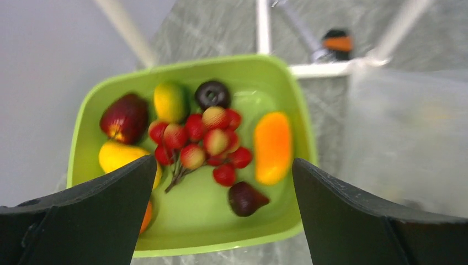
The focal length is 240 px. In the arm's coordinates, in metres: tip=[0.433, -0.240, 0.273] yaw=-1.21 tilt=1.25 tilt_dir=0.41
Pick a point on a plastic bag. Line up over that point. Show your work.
Plastic bag: pixel (405, 160)
Going straight down, the gripper lands at: (250, 197)
Error right in the picture ≈ 0.246 m
Error up in the picture ≈ 0.060 m
Picture right, in the arm's axes = (cos(yaw), sin(yaw)) = (cos(-1.21), sin(-1.21)) = (0.353, -0.936)
Picture up, in the arm's axes = (-sin(yaw), cos(yaw)) = (0.936, 0.353)
Move = error right × picture right + error up × picture up = 0.246 × (0.353, -0.936) + 0.060 × (0.936, 0.353) = (0.143, -0.209) m
New position = tip + move = (0.433, -0.240) + (0.143, -0.209) = (0.576, -0.449) m
Length of the move = √(0.143² + (-0.209)²) = 0.253 m
Already lined up (within 0.02 m)? 0.253 ≥ 0.02, so no
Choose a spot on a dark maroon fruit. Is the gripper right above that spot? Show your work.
Dark maroon fruit: pixel (212, 93)
Going straight down, the gripper lands at: (250, 197)
Error right in the picture ≈ -0.057 m
Error up in the picture ≈ 0.163 m
Picture right, in the arm's axes = (cos(yaw), sin(yaw)) = (cos(-1.21), sin(-1.21)) = (0.353, -0.936)
Picture up, in the arm's axes = (-sin(yaw), cos(yaw)) = (0.936, 0.353)
Move = error right × picture right + error up × picture up = -0.057 × (0.353, -0.936) + 0.163 × (0.936, 0.353) = (0.132, 0.111) m
New position = tip + move = (0.433, -0.240) + (0.132, 0.111) = (0.565, -0.129) m
Length of the move = √(0.132² + 0.111²) = 0.172 m
Lined up (within 0.02 m)? 0.172 ≥ 0.02, so no
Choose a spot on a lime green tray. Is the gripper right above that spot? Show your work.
Lime green tray: pixel (195, 226)
Going straight down, the gripper lands at: (250, 197)
Error right in the picture ≈ -0.091 m
Error up in the picture ≈ -0.040 m
Picture right, in the arm's axes = (cos(yaw), sin(yaw)) = (cos(-1.21), sin(-1.21)) = (0.353, -0.936)
Picture up, in the arm's axes = (-sin(yaw), cos(yaw)) = (0.936, 0.353)
Move = error right × picture right + error up × picture up = -0.091 × (0.353, -0.936) + (-0.040) × (0.936, 0.353) = (-0.070, 0.071) m
New position = tip + move = (0.433, -0.240) + (-0.070, 0.071) = (0.363, -0.169) m
Length of the move = √((-0.070)² + 0.071²) = 0.100 m
Lined up (within 0.02 m)? 0.100 ≥ 0.02, so no
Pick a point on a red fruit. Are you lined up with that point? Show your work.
Red fruit: pixel (239, 157)
Going straight down, the gripper lands at: (250, 197)
Error right in the picture ≈ -0.016 m
Error up in the picture ≈ 0.063 m
Picture right, in the arm's axes = (cos(yaw), sin(yaw)) = (cos(-1.21), sin(-1.21)) = (0.353, -0.936)
Picture up, in the arm's axes = (-sin(yaw), cos(yaw)) = (0.936, 0.353)
Move = error right × picture right + error up × picture up = -0.016 × (0.353, -0.936) + 0.063 × (0.936, 0.353) = (0.053, 0.037) m
New position = tip + move = (0.433, -0.240) + (0.053, 0.037) = (0.486, -0.203) m
Length of the move = √(0.053² + 0.037²) = 0.065 m
Lined up (within 0.02 m)? 0.065 ≥ 0.02, so no
